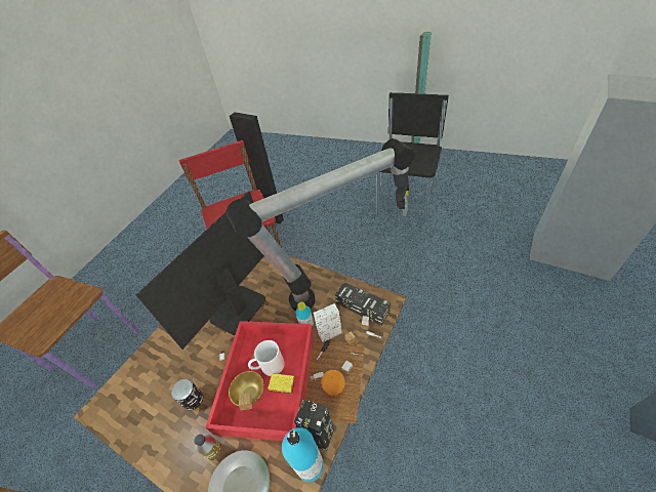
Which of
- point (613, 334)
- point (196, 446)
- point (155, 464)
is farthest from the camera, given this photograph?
point (613, 334)

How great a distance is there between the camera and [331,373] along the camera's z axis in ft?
3.94

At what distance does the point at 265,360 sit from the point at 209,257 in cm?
45.4

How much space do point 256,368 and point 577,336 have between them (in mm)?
1848

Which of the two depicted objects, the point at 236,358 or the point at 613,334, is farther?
the point at 613,334

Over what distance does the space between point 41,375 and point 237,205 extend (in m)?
2.09

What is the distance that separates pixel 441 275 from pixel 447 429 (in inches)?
39.29

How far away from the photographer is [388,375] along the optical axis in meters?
1.93

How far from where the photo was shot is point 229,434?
1.15m

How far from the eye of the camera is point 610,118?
162.7 centimetres

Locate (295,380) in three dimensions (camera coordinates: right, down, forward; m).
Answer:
(-0.120, 0.502, 1.271)

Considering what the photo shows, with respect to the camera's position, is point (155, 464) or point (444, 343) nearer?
point (155, 464)

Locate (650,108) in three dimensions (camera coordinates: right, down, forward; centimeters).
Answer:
(144.7, -61.9, 153.2)

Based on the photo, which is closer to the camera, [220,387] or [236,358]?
[220,387]

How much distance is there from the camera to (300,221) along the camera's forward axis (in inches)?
114.70

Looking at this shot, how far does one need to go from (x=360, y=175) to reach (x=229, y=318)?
82.9 cm

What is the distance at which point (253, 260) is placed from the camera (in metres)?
1.51

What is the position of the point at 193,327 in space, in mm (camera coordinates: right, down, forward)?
(-510, 309, 1293)

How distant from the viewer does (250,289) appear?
5.198 feet

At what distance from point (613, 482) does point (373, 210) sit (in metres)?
2.14

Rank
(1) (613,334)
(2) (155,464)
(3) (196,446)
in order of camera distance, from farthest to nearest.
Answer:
1. (1) (613,334)
2. (2) (155,464)
3. (3) (196,446)

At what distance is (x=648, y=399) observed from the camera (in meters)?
1.57

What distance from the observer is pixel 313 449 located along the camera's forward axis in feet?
2.96
